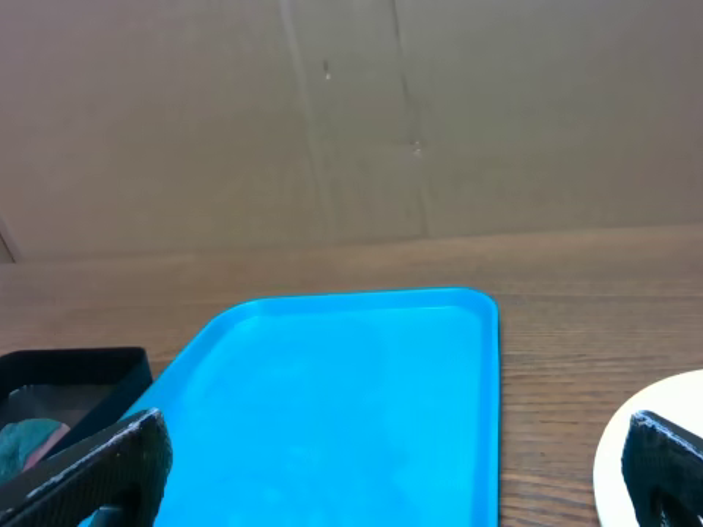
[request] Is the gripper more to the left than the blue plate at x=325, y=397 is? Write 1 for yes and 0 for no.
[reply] 0
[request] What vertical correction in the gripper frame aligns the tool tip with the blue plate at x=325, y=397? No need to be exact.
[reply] 19 centimeters down
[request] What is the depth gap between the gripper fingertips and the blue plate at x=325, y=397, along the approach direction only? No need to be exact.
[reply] 23 centimeters
